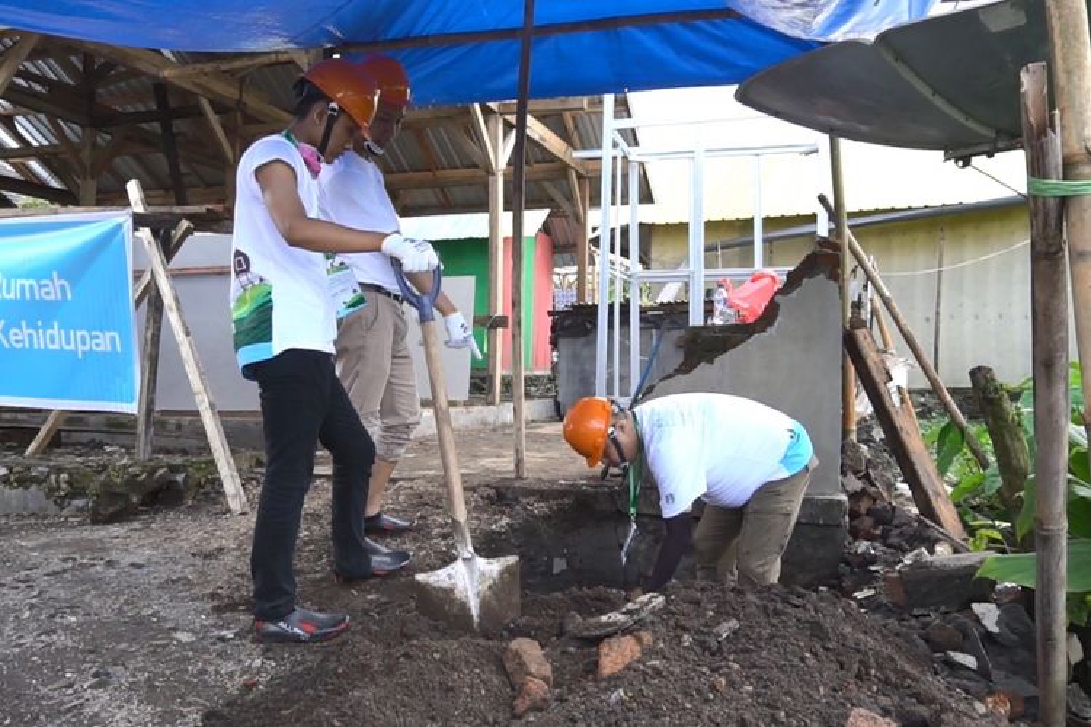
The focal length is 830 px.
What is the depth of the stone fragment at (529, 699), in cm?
206.1
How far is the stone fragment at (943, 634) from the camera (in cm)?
264.3
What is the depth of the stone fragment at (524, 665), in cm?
221.3
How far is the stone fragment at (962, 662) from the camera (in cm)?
252.9
